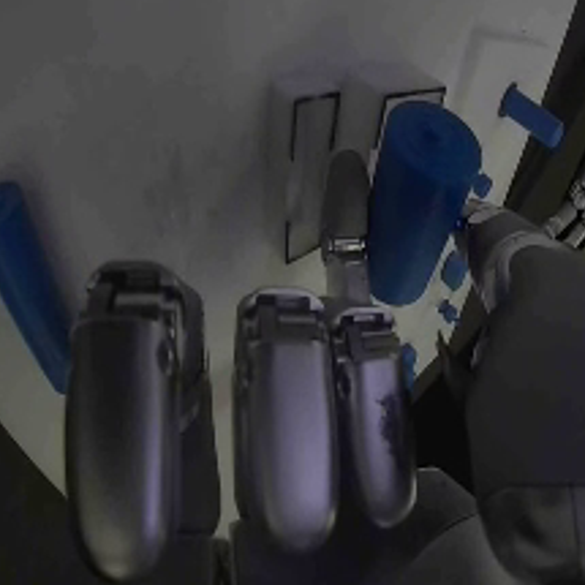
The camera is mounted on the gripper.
Which of these is closer to the viewer: pixel (x=183, y=137) or pixel (x=224, y=254)? pixel (x=183, y=137)
What's the distance from my viewpoint to pixel (x=390, y=12) in centimetres? Just the number. 12.1
For this image, determine the depth of pixel (x=306, y=205). Answer in centimetres. Just the number. 13.6
Not the pixel distance, the real one: how far is pixel (x=458, y=99) from pixel (x=281, y=178) in centimetres? Just the number. 11.4
in the picture how much farther away pixel (x=281, y=178) is than pixel (x=153, y=28)
Answer in centimetres. Just the number. 4.3
distance from camera to pixel (x=458, y=99) in centimetres? Just the number. 17.2
How far is pixel (x=390, y=12) away from pixel (x=153, y=28) in centimetres? Just the number. 8.7
How far apart are pixel (x=306, y=205) and pixel (x=224, y=254) in real space, point to point in centimetres? Just the number. 3.4
